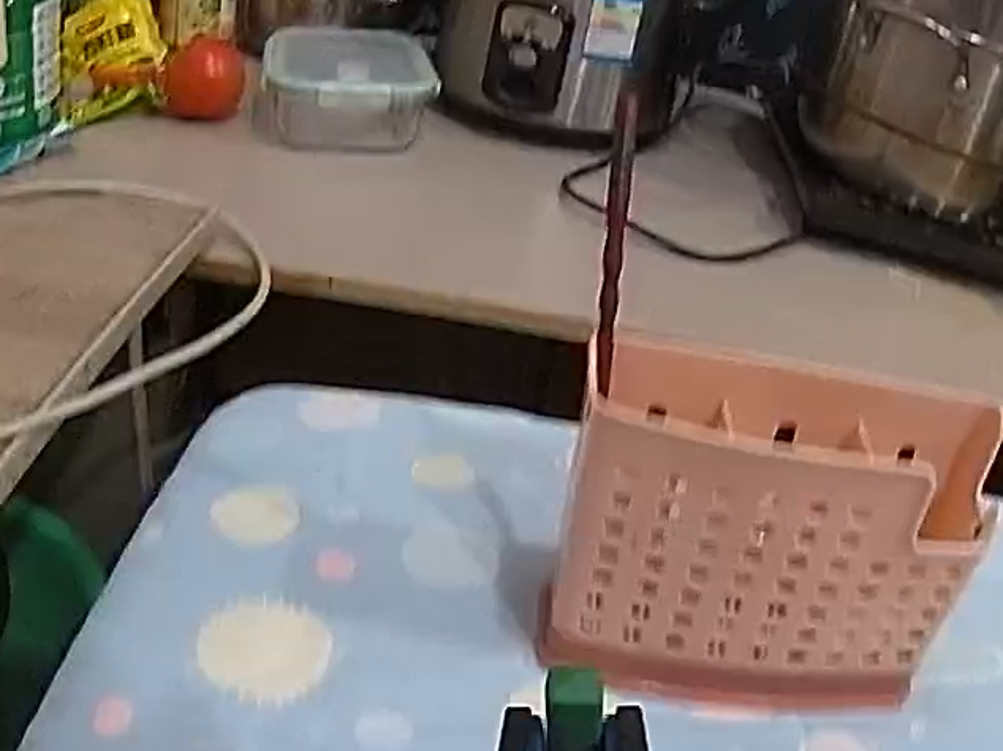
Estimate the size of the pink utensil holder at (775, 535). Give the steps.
Physical size ≈ 15.5 cm
Edges: (744, 703), (803, 367)
Size in pixels = √((803 - 744)² + (703 - 367)²) = 341 px
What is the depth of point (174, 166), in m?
0.70
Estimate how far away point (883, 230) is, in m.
0.80
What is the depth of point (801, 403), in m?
0.41
